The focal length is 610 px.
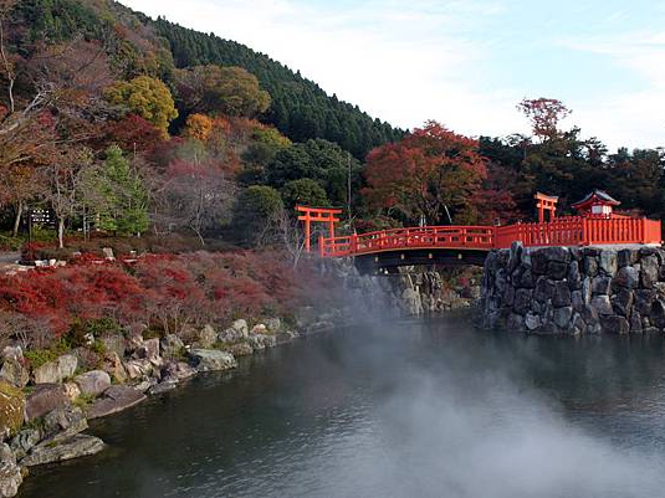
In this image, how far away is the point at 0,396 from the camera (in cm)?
1303

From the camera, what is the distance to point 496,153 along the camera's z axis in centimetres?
4781

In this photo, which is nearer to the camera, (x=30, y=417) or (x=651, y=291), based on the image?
(x=30, y=417)

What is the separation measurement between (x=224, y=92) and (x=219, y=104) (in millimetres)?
1593

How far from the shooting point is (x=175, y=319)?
21.2 meters

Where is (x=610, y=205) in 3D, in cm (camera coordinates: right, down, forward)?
(1162, -182, 2501)

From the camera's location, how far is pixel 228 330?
23298 millimetres

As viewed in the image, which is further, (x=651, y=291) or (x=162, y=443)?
(x=651, y=291)

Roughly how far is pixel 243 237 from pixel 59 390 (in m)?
22.7

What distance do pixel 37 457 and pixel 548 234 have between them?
19.9 meters

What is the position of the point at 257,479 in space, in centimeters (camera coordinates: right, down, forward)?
(-139, 432, 1135)

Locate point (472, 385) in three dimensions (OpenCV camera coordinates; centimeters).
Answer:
(413, 402, 1771)

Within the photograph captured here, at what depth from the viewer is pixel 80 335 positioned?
1689 centimetres

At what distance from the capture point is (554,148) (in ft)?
149

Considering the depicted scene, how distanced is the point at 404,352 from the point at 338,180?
21.1 metres

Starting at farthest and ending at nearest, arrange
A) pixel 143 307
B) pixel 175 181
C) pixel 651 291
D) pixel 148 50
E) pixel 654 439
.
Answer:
pixel 148 50, pixel 175 181, pixel 651 291, pixel 143 307, pixel 654 439

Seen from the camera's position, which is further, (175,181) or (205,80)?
(205,80)

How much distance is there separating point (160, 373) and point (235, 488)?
26.9 feet

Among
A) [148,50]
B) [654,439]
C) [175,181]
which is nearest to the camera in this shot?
[654,439]

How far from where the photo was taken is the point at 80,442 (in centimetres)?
1285

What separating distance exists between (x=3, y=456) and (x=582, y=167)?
41.4 metres

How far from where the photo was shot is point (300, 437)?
13554 millimetres

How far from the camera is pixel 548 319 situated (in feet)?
79.5
